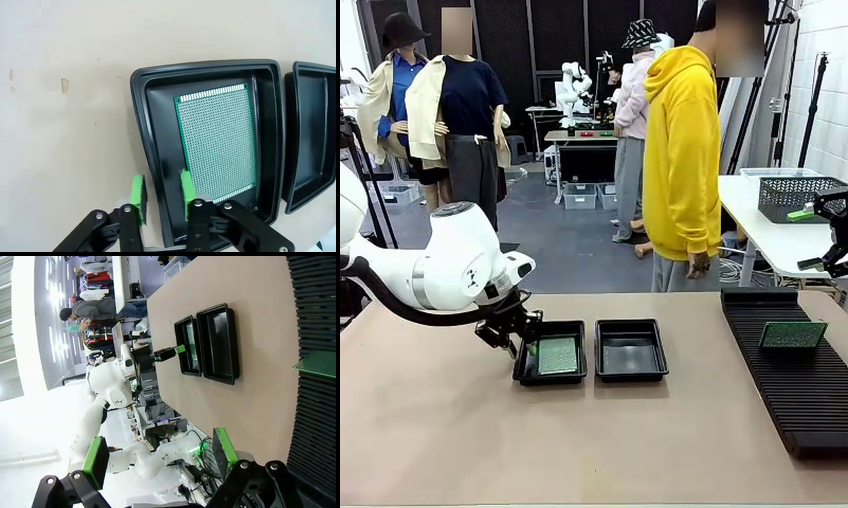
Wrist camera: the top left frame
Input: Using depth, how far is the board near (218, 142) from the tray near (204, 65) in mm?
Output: 78
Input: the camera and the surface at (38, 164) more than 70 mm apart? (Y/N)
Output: Y
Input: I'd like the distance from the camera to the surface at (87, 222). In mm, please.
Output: 89
